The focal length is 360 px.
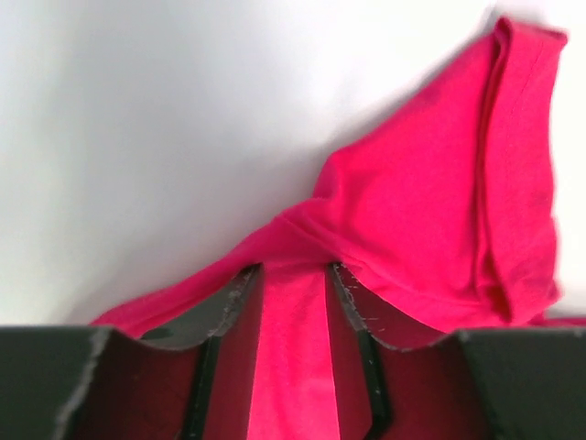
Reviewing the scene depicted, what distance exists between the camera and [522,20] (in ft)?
0.516

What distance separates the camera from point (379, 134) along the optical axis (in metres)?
0.147

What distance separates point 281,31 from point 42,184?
0.096 metres

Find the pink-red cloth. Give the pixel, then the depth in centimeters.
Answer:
(439, 192), 16.2 centimeters

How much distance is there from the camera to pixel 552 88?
159 millimetres

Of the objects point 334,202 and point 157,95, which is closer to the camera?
point 157,95

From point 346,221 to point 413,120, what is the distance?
0.050m

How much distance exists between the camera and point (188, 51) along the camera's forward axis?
118 millimetres

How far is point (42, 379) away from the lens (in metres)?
0.031

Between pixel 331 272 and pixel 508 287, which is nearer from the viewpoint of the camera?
pixel 331 272

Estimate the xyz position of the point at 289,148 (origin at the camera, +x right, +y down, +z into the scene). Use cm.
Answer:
(-0.3, -2.8, 14.0)

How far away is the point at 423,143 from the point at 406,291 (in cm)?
6.8

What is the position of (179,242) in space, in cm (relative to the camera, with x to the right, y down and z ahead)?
(-4.5, 0.9, 13.8)

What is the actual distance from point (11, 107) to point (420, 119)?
0.145 metres

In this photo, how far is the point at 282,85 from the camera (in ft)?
0.431

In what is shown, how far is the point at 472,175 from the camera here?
16.4cm

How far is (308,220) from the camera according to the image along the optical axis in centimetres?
14.3

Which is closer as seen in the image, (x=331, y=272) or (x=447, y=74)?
(x=331, y=272)
